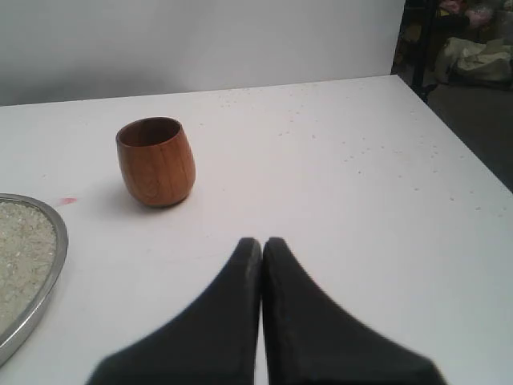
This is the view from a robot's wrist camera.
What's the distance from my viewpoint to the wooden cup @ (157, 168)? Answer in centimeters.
It's 38.0 centimeters away.
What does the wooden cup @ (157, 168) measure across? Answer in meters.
Best guess: 0.070 meters.
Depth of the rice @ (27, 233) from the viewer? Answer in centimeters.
Close to 34.6 centimeters.
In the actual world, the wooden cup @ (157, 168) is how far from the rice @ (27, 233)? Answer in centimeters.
Around 12.3 centimeters.
